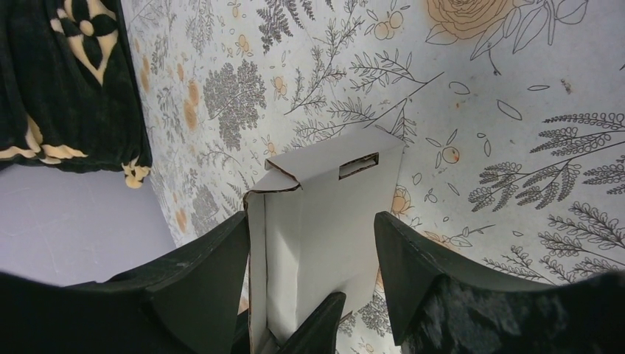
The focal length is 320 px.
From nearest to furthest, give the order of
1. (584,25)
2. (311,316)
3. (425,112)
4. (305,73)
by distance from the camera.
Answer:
1. (584,25)
2. (425,112)
3. (311,316)
4. (305,73)

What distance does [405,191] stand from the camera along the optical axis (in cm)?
19.4

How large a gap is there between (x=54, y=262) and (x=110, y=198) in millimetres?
161

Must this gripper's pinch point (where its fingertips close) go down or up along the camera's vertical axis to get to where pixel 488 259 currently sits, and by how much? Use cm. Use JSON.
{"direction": "down", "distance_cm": 2.3}

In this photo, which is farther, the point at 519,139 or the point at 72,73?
the point at 72,73

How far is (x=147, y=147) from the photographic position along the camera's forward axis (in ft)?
2.07

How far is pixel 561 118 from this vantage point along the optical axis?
0.13 metres

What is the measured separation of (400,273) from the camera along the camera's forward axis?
0.10 meters

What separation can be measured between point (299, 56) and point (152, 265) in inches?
7.36

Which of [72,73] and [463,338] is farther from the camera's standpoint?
[72,73]

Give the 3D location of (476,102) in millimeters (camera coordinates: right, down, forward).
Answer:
(75, -36, 148)

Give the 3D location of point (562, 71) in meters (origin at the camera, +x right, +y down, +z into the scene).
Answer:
(0.095, -0.042, 0.121)

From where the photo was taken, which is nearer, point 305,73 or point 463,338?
point 463,338

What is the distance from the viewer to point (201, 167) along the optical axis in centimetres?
44.5

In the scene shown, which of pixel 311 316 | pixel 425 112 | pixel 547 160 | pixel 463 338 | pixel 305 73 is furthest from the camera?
pixel 305 73

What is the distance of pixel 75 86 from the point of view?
1.669 ft

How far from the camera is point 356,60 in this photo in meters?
0.19

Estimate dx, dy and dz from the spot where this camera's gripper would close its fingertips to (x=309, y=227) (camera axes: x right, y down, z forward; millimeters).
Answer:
(-2, 4, 5)

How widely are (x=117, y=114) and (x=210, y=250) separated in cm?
58.6

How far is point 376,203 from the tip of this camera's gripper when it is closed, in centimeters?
5.3

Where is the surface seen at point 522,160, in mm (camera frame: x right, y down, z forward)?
(92, -9, 141)

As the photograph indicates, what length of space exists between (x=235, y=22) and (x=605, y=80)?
26.1 centimetres

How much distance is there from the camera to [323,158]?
0.16 meters

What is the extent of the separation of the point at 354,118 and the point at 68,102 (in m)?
0.53

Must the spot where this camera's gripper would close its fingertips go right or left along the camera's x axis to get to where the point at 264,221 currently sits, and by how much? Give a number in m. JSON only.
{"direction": "left", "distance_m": 0.025}

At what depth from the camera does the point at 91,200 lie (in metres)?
0.69

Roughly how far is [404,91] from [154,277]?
151mm
